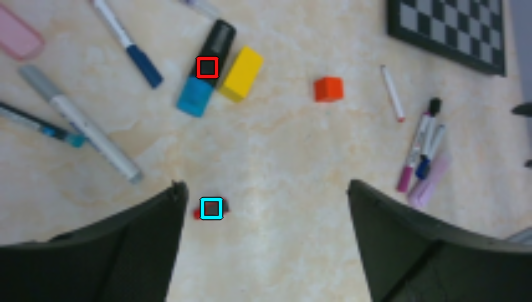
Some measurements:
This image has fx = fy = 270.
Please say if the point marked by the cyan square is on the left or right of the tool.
left
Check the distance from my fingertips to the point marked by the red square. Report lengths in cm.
16.6
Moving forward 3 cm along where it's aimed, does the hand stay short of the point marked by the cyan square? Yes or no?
Yes
